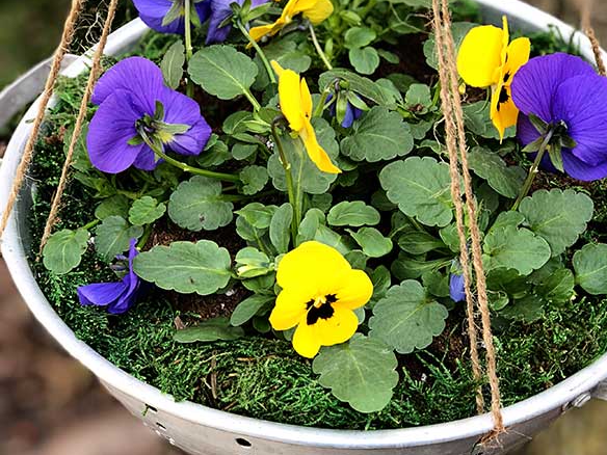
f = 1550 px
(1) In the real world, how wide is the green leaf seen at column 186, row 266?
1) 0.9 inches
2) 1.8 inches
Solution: 1
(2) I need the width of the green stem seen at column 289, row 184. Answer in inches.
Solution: 0.1 inches
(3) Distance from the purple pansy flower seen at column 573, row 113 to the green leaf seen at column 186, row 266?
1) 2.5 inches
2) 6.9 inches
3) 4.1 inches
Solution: 2
